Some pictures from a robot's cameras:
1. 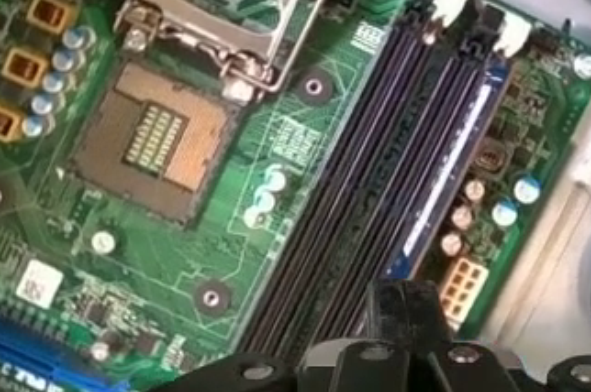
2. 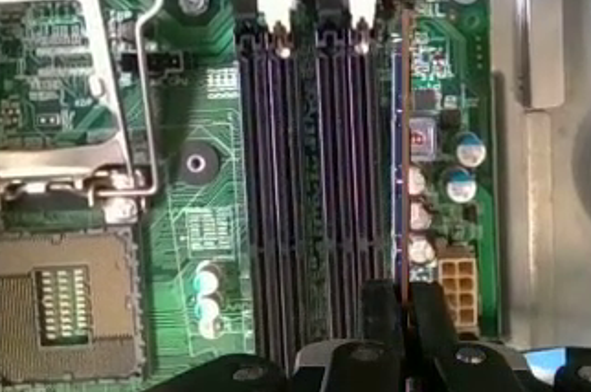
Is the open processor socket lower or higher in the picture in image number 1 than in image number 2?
higher
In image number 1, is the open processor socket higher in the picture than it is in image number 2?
yes
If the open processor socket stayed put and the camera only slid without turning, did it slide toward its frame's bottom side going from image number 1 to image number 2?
no
